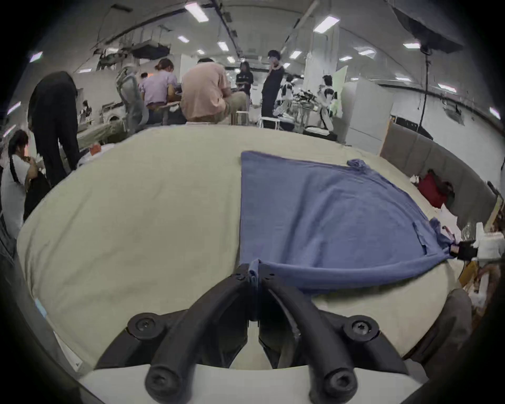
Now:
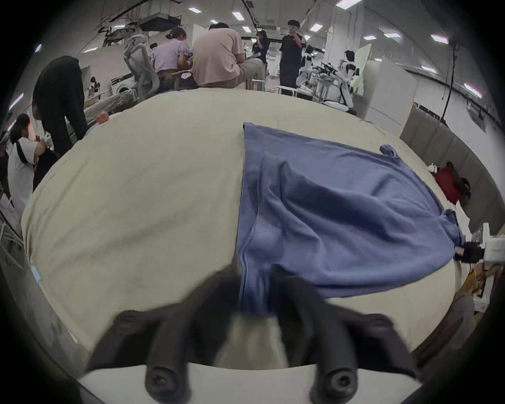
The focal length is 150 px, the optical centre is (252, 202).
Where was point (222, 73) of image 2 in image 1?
[209, 107]
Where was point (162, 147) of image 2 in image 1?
[160, 192]
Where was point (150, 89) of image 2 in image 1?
[140, 121]
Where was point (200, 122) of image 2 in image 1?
[193, 166]
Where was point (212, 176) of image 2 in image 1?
[211, 225]
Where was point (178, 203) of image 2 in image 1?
[184, 253]
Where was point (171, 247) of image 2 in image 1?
[184, 293]
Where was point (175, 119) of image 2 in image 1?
[168, 160]
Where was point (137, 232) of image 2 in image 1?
[150, 279]
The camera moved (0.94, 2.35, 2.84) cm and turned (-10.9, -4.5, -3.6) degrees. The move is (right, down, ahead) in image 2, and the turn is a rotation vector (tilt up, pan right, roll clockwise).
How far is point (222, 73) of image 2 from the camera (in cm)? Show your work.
In image 1: (209, 107)
Lens distortion: too large to triangulate
Depth ~ 88.9 cm
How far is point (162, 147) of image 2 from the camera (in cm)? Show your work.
In image 1: (160, 192)
Lens distortion: too large to triangulate
Depth ~ 23.6 cm
